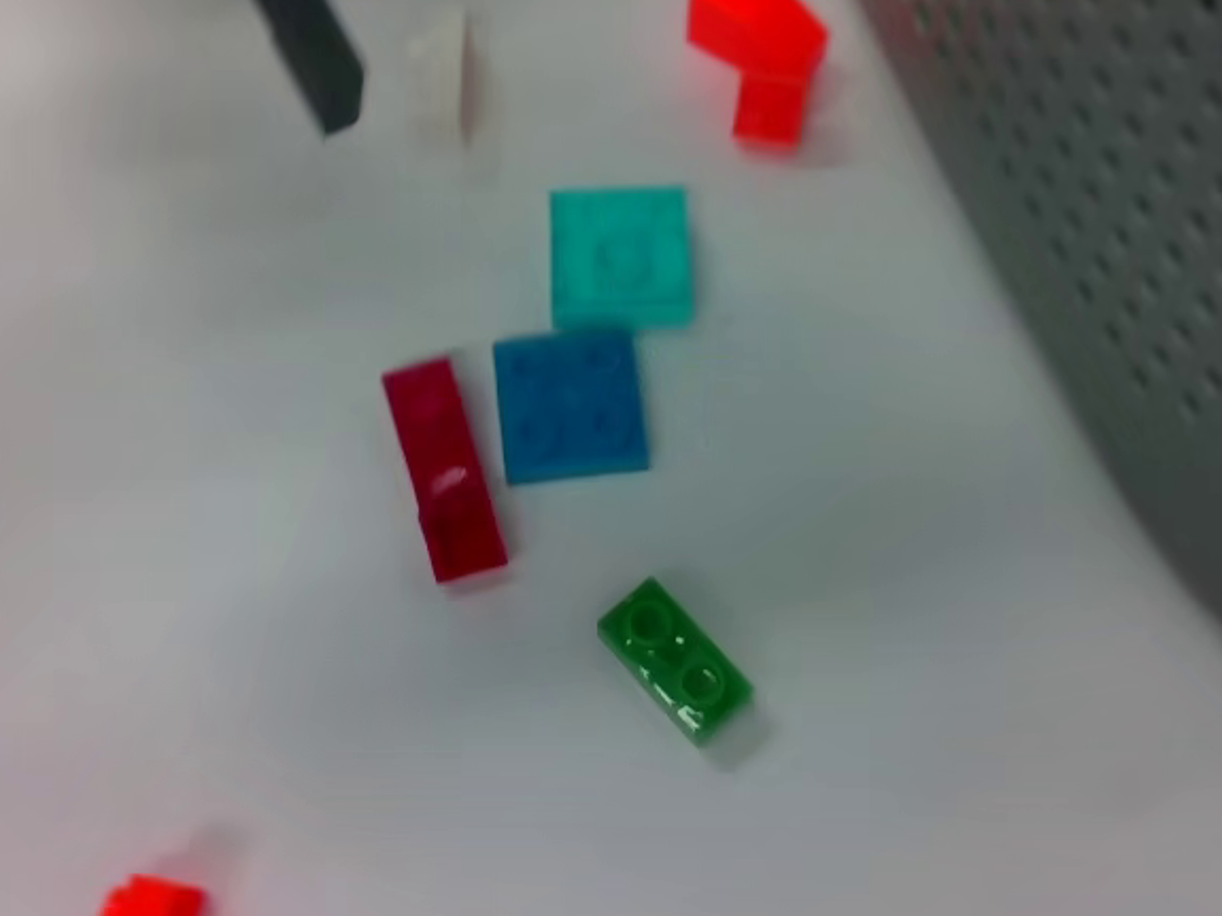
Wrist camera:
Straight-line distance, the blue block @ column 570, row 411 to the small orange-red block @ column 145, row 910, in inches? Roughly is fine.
5 in.

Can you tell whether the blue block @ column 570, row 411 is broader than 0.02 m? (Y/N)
Y.

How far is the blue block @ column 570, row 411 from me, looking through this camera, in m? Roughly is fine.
0.28 m.

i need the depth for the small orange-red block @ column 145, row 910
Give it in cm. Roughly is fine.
24 cm.

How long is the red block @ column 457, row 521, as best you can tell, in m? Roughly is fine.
0.05 m.

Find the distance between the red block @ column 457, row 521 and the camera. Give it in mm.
275 mm.

